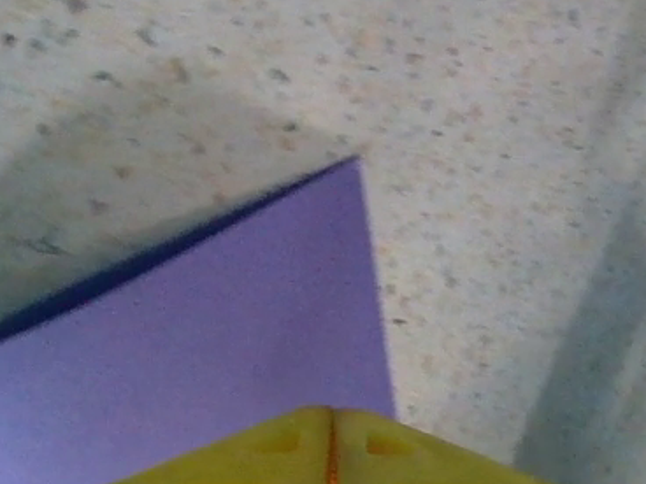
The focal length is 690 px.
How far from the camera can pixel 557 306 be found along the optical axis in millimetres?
231

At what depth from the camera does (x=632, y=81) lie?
23.2 centimetres

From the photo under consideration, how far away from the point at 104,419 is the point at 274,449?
0.186 feet

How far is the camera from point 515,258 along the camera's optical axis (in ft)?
0.677

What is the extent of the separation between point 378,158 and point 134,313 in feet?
0.215

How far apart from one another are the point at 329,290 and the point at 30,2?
0.086 metres

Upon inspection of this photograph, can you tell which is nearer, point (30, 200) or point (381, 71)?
point (30, 200)

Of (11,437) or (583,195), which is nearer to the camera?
(11,437)

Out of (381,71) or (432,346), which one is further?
(432,346)

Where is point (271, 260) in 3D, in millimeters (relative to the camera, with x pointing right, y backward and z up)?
(-11, -143, -4)

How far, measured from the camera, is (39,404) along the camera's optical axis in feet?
0.382

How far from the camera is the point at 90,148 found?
111mm

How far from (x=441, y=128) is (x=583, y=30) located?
0.071 m

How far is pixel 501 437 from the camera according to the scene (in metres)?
0.226

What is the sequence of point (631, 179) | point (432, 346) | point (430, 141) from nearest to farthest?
point (430, 141)
point (432, 346)
point (631, 179)

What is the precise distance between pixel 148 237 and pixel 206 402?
1.52 inches

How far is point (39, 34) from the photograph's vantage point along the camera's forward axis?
10.1 centimetres

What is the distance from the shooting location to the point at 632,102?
23.6cm

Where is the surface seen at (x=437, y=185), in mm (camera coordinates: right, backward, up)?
(29, -174, 15)

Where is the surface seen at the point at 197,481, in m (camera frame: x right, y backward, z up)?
(-0.013, -0.072, -0.025)

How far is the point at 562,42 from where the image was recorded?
197 mm

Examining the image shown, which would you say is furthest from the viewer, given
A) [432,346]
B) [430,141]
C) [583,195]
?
[583,195]
